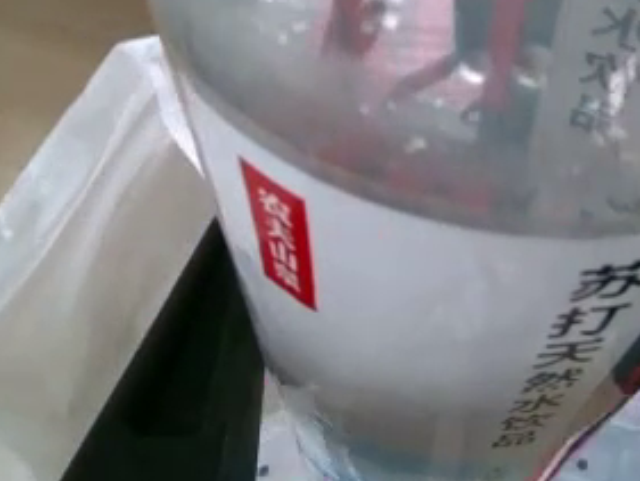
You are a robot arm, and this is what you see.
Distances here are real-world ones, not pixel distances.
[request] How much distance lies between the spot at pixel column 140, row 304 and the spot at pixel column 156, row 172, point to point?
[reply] About 3.1 in
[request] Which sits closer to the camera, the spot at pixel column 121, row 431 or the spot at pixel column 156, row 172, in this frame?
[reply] The spot at pixel column 121, row 431
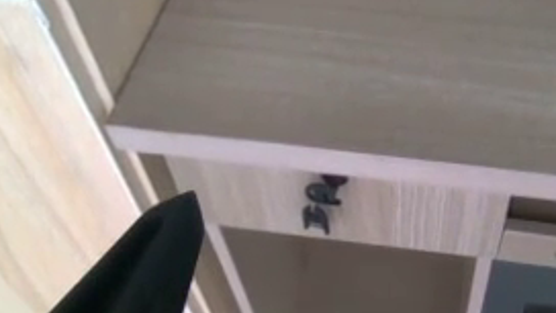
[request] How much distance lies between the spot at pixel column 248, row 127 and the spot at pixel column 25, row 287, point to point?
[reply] About 17.6 in
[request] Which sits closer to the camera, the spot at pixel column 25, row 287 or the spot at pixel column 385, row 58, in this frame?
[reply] The spot at pixel column 385, row 58
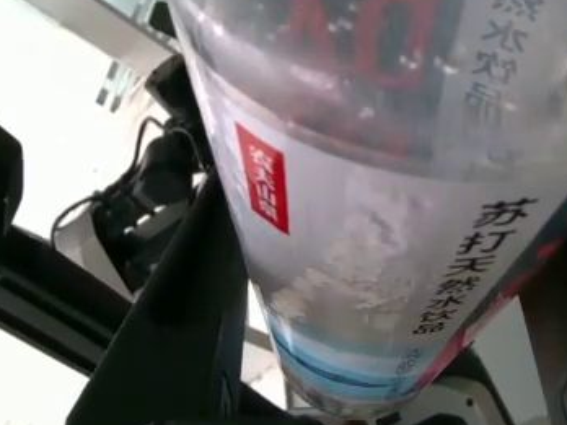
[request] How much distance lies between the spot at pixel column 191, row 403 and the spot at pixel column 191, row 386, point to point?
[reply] About 0.1 in
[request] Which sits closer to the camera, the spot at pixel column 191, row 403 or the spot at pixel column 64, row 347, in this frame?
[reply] The spot at pixel column 191, row 403
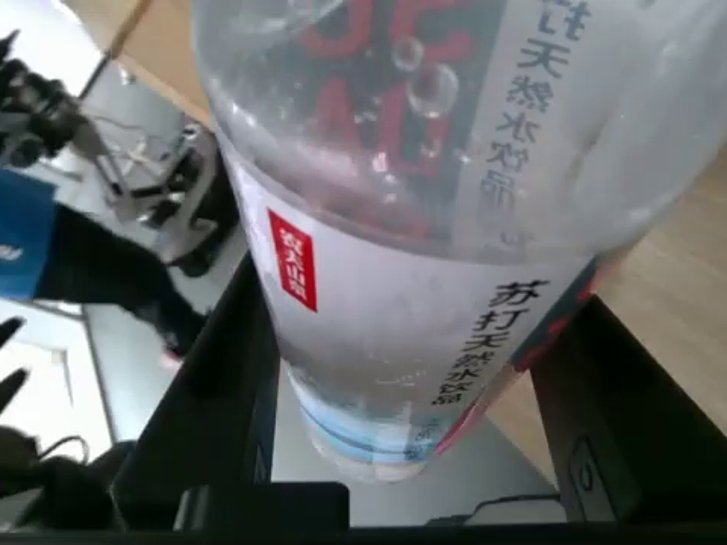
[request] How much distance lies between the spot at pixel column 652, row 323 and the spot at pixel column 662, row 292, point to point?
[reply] About 1.0 in
